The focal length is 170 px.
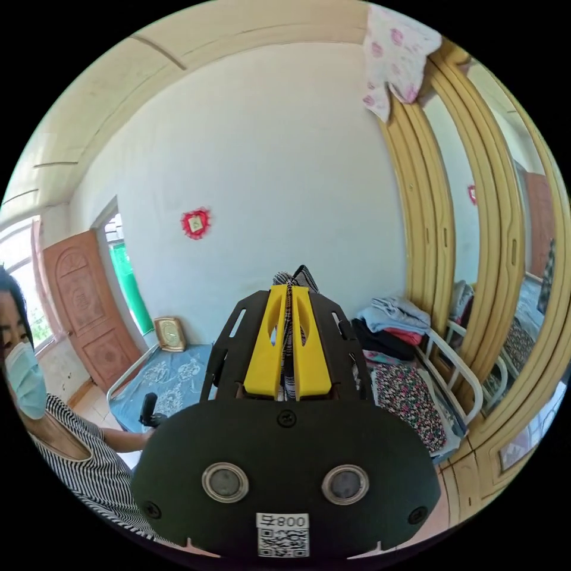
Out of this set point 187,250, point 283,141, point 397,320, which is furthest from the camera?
point 187,250

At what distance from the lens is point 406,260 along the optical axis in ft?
3.326

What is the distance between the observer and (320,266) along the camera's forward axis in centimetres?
111.9

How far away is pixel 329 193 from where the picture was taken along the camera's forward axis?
97.0cm

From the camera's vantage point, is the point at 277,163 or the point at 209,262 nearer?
the point at 277,163

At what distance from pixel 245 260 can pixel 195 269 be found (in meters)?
0.442

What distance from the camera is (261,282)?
1.184 m

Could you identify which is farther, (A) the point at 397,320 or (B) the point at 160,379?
(B) the point at 160,379

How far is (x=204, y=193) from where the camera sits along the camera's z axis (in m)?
1.035

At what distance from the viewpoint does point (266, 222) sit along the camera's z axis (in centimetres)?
106.7

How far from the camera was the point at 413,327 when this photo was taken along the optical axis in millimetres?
705

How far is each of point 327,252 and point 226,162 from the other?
38.89 inches

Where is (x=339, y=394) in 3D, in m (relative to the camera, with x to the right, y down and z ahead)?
(0.022, 0.041, 0.057)

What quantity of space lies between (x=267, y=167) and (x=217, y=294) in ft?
3.290

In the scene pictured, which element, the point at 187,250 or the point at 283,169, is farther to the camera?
the point at 187,250

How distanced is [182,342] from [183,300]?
1.303 feet

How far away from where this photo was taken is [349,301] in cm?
116.4

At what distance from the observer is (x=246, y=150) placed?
91.7cm

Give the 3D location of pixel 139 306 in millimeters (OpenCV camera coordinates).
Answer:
(-1717, 183, 1523)

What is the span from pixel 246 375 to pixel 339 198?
3.872ft

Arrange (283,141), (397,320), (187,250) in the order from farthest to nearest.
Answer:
(187,250) → (283,141) → (397,320)

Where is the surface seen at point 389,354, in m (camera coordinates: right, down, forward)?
(0.556, 0.337, 0.748)

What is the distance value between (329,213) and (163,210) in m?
1.338
